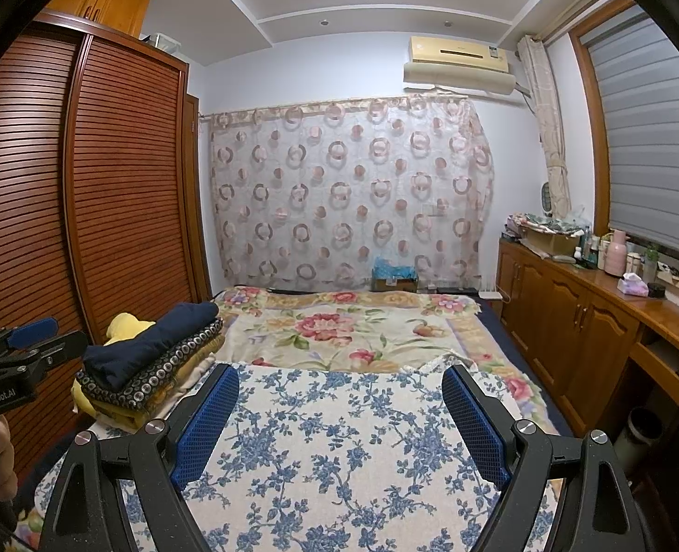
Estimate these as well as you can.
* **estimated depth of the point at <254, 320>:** 128.6 cm
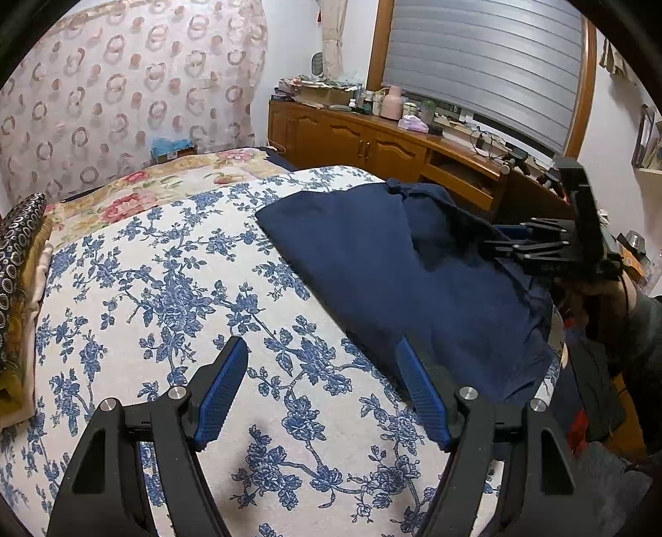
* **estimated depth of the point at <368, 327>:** 18.4 cm
